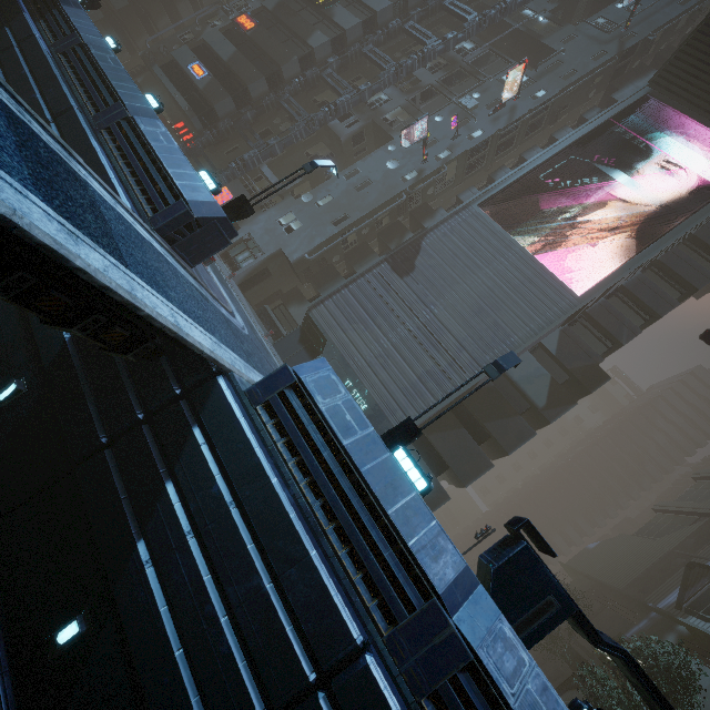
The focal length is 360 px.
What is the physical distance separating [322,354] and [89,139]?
1288 centimetres

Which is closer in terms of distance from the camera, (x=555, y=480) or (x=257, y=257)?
(x=257, y=257)

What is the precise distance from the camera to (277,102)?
1099 inches

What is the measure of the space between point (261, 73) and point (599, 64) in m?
25.8

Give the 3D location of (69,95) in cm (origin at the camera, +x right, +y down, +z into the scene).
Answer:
(-1022, -927, 1270)

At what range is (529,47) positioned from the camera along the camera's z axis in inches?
1171

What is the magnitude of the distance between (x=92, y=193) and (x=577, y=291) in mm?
44087

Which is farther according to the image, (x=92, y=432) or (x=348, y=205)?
(x=348, y=205)

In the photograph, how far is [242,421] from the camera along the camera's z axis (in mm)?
7531

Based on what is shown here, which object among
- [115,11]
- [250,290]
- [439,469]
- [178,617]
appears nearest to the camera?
[178,617]

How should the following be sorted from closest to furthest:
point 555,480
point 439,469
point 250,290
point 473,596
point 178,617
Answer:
point 178,617
point 473,596
point 439,469
point 250,290
point 555,480

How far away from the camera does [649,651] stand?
57.3 feet

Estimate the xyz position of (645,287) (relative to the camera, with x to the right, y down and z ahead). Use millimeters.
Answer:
(17889, -4139, 21891)

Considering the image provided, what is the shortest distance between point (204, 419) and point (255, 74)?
100ft

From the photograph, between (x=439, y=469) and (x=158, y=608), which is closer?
(x=158, y=608)

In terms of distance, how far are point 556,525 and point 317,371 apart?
83027 mm

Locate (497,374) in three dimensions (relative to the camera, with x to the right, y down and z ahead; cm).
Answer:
(408, 55, 1015)

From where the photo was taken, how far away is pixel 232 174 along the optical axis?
25.7 meters

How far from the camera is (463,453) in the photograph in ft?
65.5

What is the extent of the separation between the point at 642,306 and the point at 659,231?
23283 millimetres

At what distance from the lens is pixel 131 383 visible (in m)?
8.30

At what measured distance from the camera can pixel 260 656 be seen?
19.6 ft

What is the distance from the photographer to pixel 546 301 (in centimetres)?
1927
